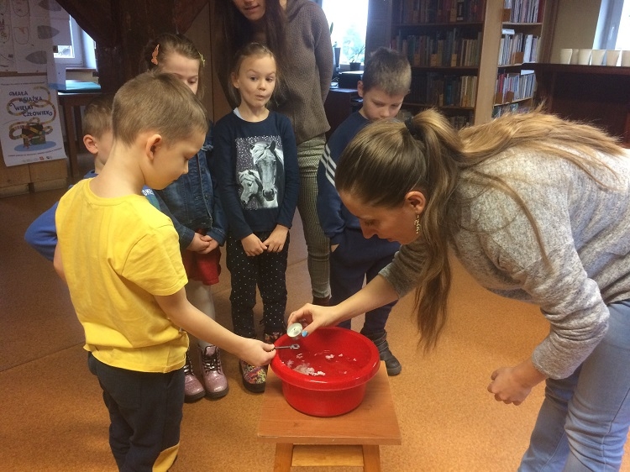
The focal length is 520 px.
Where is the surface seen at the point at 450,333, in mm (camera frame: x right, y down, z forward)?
(587, 420, 2266)

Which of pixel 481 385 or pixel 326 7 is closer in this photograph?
pixel 481 385

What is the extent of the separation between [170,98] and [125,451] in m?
0.86

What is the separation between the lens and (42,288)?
8.43 feet

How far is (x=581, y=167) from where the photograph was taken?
94 centimetres

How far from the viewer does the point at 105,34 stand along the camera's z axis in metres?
2.32

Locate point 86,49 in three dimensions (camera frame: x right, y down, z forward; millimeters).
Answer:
(-2877, -2347, 6609)

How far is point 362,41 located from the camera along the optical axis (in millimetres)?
6316

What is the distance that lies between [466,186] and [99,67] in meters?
3.26

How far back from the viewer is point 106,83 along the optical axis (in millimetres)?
3111

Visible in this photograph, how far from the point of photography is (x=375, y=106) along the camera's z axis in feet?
5.80

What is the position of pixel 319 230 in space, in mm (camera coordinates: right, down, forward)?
(19, -22, 2109)

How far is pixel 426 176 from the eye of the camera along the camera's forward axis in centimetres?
97

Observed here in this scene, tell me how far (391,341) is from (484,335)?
1.35ft

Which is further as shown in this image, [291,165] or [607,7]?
[607,7]

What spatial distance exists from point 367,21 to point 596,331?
13.4 feet

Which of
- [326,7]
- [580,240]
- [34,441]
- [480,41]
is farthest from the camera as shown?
[326,7]

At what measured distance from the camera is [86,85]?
5.46m

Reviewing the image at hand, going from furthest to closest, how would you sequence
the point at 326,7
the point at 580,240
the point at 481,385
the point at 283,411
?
the point at 326,7 → the point at 481,385 → the point at 283,411 → the point at 580,240

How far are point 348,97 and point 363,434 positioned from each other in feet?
14.0

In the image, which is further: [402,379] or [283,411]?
[402,379]

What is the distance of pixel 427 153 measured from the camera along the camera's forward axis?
0.96 metres

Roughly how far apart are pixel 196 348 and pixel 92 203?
4.05 ft
